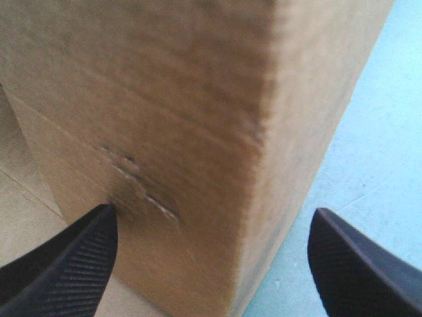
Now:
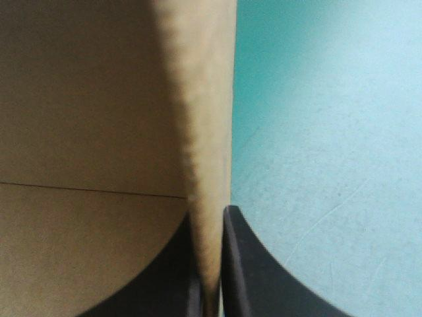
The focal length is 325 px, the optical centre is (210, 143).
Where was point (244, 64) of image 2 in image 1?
hidden
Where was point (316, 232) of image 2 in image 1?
hidden
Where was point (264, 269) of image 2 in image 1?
on the gripper
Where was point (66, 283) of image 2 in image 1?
hidden
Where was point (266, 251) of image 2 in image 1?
on the gripper
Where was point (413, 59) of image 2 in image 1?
out of view
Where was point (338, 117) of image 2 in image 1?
[365, 104]
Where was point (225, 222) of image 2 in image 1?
on the gripper
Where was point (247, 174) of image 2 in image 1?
hidden
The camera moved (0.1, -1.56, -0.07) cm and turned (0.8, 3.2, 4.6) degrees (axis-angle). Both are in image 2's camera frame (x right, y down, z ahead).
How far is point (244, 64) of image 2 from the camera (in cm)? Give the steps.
Same point in image 1: hidden, so can't triangulate
Estimated depth: about 31.4 cm
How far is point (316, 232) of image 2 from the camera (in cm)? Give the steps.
Same point in image 1: hidden, so can't triangulate
Estimated depth: about 22.6 cm
